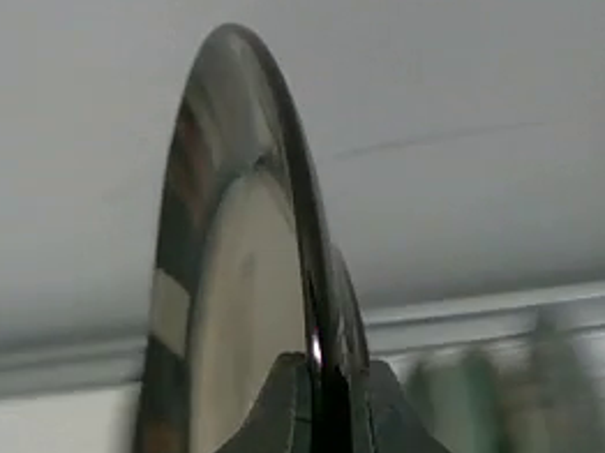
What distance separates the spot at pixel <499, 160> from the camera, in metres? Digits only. 0.64
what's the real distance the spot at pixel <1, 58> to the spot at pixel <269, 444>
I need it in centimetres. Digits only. 51
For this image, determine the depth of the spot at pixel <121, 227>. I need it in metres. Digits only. 0.68
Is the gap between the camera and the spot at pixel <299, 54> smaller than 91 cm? yep
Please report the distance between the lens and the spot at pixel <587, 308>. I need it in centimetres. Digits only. 69
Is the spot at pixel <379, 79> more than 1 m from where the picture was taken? nope
